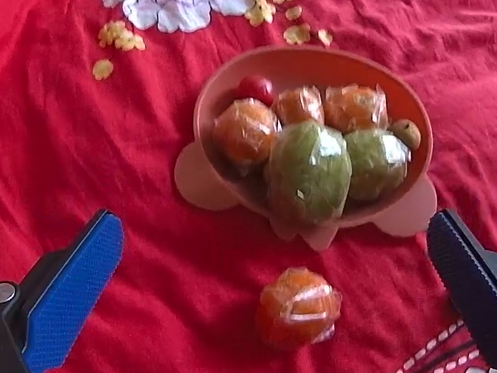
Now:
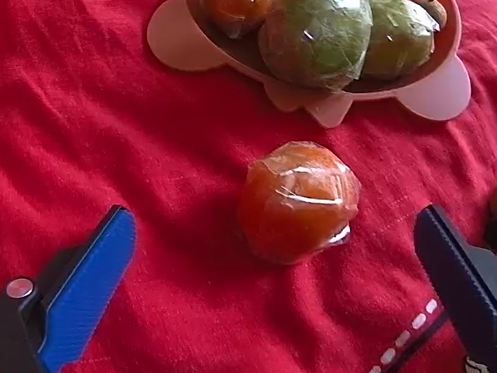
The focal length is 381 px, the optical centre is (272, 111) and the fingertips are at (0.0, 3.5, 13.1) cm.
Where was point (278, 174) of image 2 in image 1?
[281, 304]
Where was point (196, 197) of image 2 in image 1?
[224, 307]
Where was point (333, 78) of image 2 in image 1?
[322, 219]
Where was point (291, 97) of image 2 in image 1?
[291, 229]
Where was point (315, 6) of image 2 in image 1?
[305, 171]
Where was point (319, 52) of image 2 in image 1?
[309, 205]
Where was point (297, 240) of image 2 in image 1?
[297, 338]
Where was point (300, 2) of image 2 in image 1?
[294, 167]
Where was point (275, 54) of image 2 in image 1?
[277, 203]
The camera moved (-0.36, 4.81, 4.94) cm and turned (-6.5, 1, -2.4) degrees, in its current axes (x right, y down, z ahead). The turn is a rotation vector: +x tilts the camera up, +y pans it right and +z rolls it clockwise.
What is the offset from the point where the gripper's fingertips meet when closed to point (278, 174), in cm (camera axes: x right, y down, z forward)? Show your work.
In image 1: (281, 304)
Lens distortion: too large to triangulate
Estimated depth ≈ 11.5 cm
Right of the camera = (x - centre x) · depth / focal length = (278 - 272) · 11.5 / 381 = 0.2 cm
Down from the camera = (y - centre y) · depth / focal length = (174 - 111) · 11.5 / 381 = 1.9 cm
From the fingertips = (right, down, depth) - fingertips = (0.2, 1.9, 11.5) - (0.0, 3.5, 13.1) = (0.2, -1.6, -1.6) cm
Between the fingers? no
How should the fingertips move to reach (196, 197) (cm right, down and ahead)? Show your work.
In image 1: (224, 307)
Lens distortion: too large to triangulate
Estimated depth ≈ 13.9 cm
Right of the camera ≈ -2.9 cm
Down from the camera ≈ 3.3 cm
From the fingertips = (right, down, depth) - fingertips = (-2.9, 3.3, 13.9) - (0.0, 3.5, 13.1) = (-2.9, -0.2, 0.8) cm
Between the fingers? maybe
